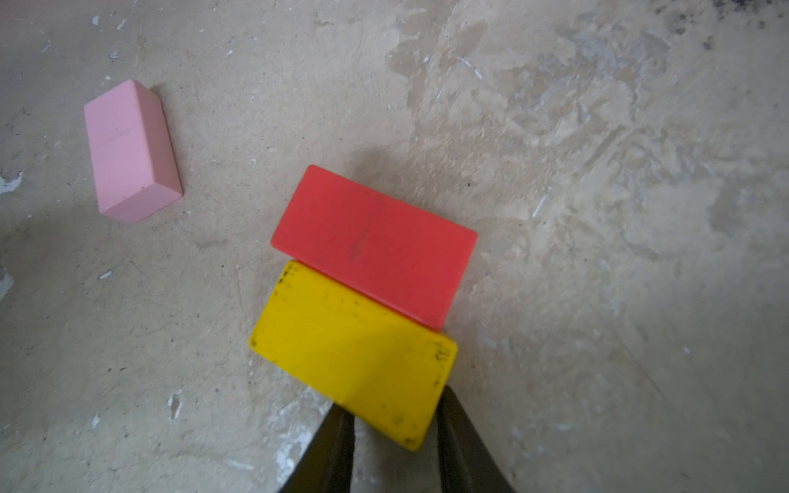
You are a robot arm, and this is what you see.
Suppose a person claims the pink block at (135, 171) is farther from the lens than the red block at (395, 252). Is that person wrong or right?
Answer: right
Which way, left or right, would the yellow block at (376, 362) travel in the picture if someone kicked it straight away from the pink block at (135, 171)?
Answer: right
From the camera's view, which of left or right makes the statement 'the red block at (395, 252) lies to the ___ of the pink block at (135, 171)' untrue?
Answer: left
